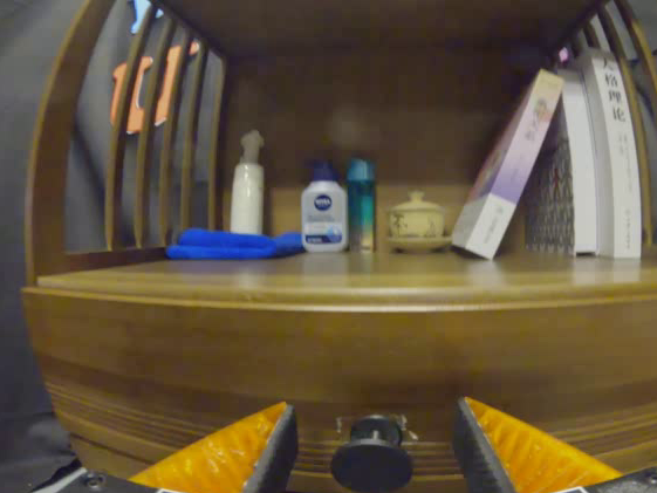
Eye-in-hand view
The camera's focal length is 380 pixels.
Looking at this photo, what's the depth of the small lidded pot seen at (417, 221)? Roughly 43.8 cm.
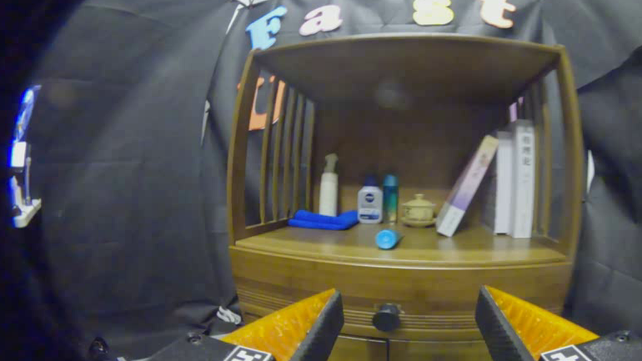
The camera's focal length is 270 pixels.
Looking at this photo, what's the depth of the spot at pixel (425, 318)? Roughly 31.9 cm.
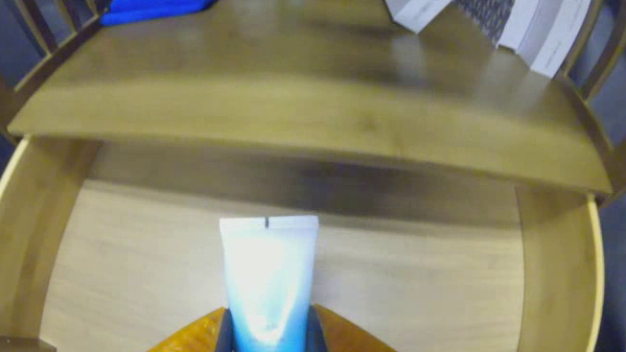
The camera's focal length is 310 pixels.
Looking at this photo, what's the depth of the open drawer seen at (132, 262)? Roughly 23.2 cm.
